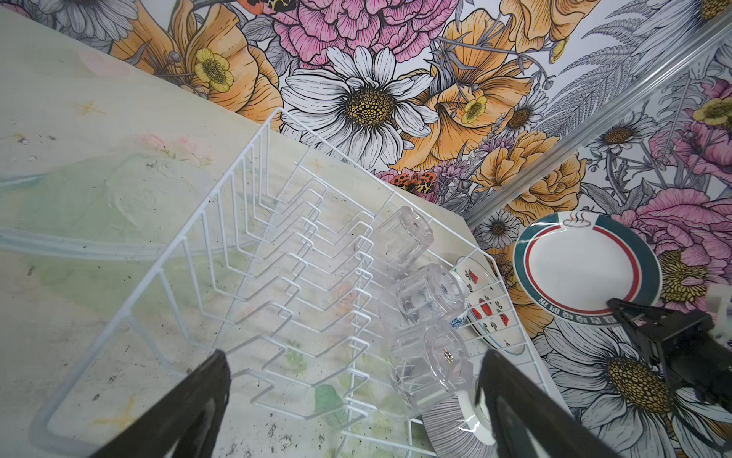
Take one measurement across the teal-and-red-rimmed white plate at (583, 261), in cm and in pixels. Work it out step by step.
Physical span ≈ 19.2 cm
Edges: (576, 322), (599, 214)
Apparent span = √((599 - 576)² + (322 - 214)²) = 110 px
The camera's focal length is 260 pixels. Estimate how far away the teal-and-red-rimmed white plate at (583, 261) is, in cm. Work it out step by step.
Depth = focal length · physical span / apparent span = 260 · 19.2 / 110 = 45.4 cm
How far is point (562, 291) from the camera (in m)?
0.458
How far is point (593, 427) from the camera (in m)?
0.589
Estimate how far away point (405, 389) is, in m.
0.259
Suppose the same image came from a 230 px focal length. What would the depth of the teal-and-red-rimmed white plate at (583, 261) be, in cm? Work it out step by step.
Depth = focal length · physical span / apparent span = 230 · 19.2 / 110 = 40.1 cm
